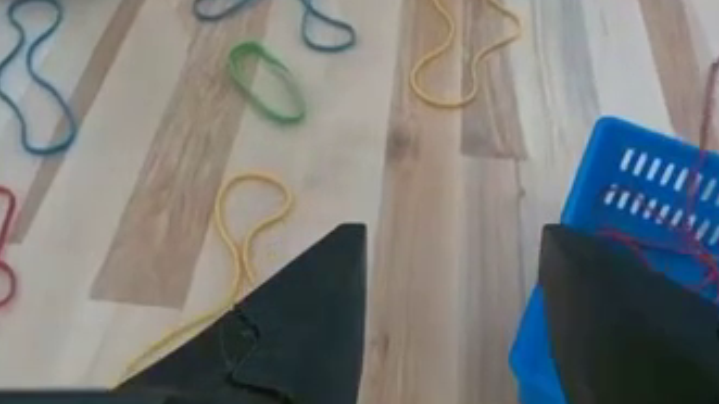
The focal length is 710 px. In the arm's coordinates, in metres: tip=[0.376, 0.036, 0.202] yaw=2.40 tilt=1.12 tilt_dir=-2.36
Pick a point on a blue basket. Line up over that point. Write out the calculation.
Blue basket: at (631, 187)
Spot straight below the gripper: below the picture
Offset right in the picture ≈ 0.134 m
Offset up in the picture ≈ 0.172 m
Picture right, in the arm's axes = (cos(yaw), sin(yaw)) = (cos(2.40), sin(2.40)) = (-0.737, 0.675)
Picture up, in the arm's axes = (-sin(yaw), cos(yaw)) = (-0.675, -0.737)
Move = offset right × picture right + offset up × picture up = 0.134 × (-0.737, 0.675) + 0.172 × (-0.675, -0.737) = (-0.215, -0.036) m
Target = tip + move = (0.376, 0.036) + (-0.215, -0.036) = (0.161, 0.000) m
Length of the move = √((-0.215)² + (-0.036)²) = 0.218 m
Lined up already (within 0.02 m)? 0.218 ≥ 0.02, so no
